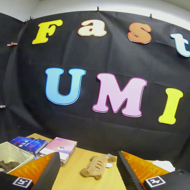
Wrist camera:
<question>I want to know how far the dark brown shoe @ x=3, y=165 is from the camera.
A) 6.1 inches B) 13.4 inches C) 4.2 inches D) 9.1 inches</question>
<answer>B) 13.4 inches</answer>
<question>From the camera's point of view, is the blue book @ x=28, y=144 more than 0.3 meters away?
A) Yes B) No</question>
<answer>A) Yes</answer>
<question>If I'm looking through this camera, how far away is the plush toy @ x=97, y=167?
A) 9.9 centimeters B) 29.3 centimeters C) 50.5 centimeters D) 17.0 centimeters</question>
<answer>C) 50.5 centimeters</answer>
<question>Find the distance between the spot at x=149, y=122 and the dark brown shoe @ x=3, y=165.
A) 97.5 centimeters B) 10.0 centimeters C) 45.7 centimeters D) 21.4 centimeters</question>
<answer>A) 97.5 centimeters</answer>
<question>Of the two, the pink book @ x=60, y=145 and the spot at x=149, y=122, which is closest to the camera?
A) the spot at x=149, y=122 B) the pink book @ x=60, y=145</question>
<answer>B) the pink book @ x=60, y=145</answer>
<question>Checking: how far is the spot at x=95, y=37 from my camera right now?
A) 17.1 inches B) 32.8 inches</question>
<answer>B) 32.8 inches</answer>
